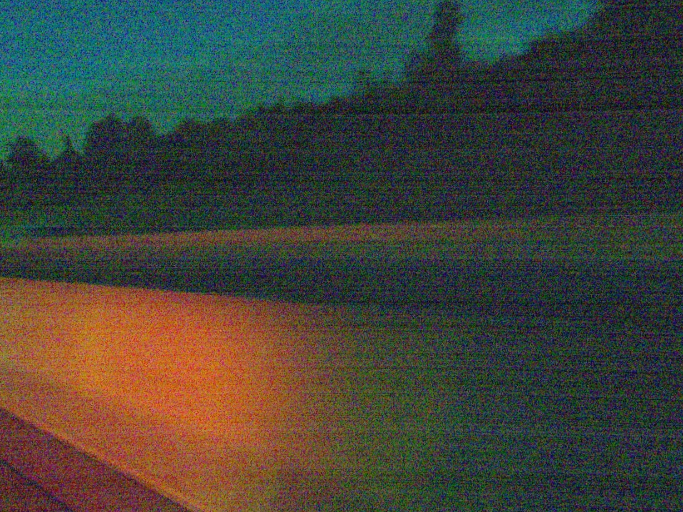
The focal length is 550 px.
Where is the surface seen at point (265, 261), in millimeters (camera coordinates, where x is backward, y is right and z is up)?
(-5668, -781, -46)

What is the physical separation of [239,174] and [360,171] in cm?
1371

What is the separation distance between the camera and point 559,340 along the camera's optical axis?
6.68 ft

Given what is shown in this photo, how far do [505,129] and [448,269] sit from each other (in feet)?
112

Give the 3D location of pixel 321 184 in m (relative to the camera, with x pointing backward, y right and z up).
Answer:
(-41.19, -1.48, 5.16)

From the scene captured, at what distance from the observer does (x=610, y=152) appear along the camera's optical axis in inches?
1104

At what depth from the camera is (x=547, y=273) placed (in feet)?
12.2

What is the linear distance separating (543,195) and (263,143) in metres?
29.6

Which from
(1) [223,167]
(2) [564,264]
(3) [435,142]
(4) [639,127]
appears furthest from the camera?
(1) [223,167]

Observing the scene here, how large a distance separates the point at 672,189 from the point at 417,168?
53.0 feet

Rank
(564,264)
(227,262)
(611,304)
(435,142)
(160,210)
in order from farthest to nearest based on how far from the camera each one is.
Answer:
(160,210)
(435,142)
(227,262)
(564,264)
(611,304)

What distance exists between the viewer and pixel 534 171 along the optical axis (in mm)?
29320

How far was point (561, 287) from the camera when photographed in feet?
10.7

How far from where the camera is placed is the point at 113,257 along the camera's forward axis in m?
7.84

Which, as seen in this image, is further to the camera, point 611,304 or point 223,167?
point 223,167

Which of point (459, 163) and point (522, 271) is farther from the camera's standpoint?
point (459, 163)

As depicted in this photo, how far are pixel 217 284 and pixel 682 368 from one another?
4.50 m

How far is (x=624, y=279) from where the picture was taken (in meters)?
3.37

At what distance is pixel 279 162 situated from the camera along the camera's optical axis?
45.3 meters

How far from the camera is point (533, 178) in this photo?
2872cm

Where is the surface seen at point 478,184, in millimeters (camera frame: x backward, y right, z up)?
(-30916, 7649, 3905)

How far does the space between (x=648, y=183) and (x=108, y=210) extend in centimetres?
5670

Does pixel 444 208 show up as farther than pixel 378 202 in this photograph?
No
